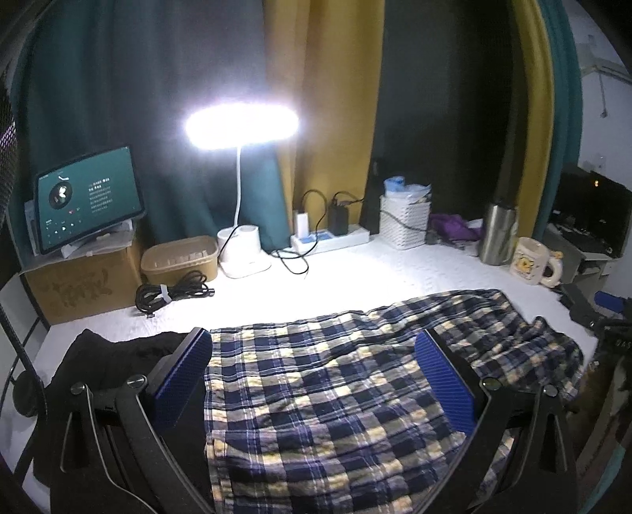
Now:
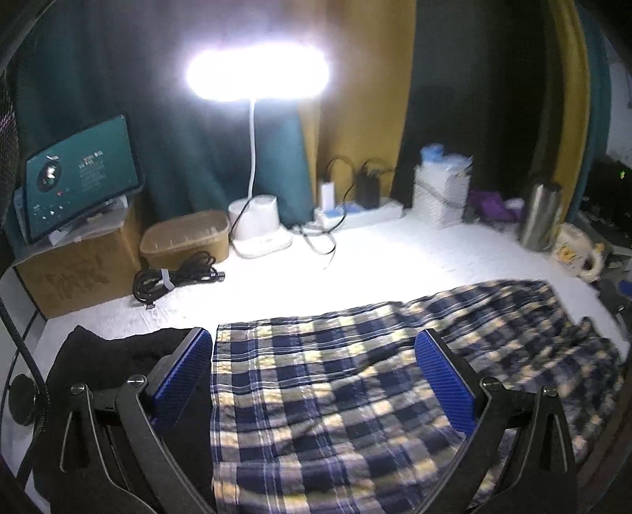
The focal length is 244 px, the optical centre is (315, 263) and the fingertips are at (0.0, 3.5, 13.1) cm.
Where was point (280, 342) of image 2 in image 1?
[261, 342]
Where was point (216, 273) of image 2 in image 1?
[207, 289]
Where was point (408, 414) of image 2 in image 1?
[365, 396]
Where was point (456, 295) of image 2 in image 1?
[410, 304]
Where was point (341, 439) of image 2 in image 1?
[310, 415]
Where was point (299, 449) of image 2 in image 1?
[275, 422]
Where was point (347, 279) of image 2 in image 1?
[317, 294]
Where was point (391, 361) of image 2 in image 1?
[350, 356]
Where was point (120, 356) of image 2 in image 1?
[125, 358]
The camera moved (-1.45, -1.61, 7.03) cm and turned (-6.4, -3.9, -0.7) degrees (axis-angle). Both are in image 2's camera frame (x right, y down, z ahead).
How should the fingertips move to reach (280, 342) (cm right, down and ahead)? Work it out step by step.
Same point in image 1: (261, 342)
Lens distortion: small
Corrected for the turn = (261, 342) rotated by (6.4, 3.9, 0.7) degrees = (279, 312)
Parallax in y = 312 - 342 = -30 px
Pixels from centre = 312 - 263 = 49 px
Depth = (focal length * move down - pixels from centre * move ahead) / parallax = (244 * (-1.61) - 49 * 7.03) / (-30) = (-392.84 - 344.47) / (-30) = -737.31 / (-30) = 24.6 cm
Right of the camera: about -3.6 cm
Down from the camera: about 8.4 cm
From the fingertips = (right, down, depth) - fingertips = (-3.6, 8.4, 24.6) - (0.0, 3.5, 13.1) = (-3.6, 4.9, 11.5) cm
Between the fingers? no
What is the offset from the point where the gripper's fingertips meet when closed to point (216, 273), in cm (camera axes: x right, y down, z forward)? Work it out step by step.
Same point in image 1: (207, 289)
Lens distortion: too large to triangulate
Depth by eye: about 34.9 cm
Right of the camera: about -15.1 cm
Down from the camera: about 1.4 cm
From the fingertips = (right, down, depth) - fingertips = (-15.1, 1.4, 34.9) - (0.0, 3.5, 13.1) = (-15.1, -2.1, 21.8) cm
Between the fingers? no
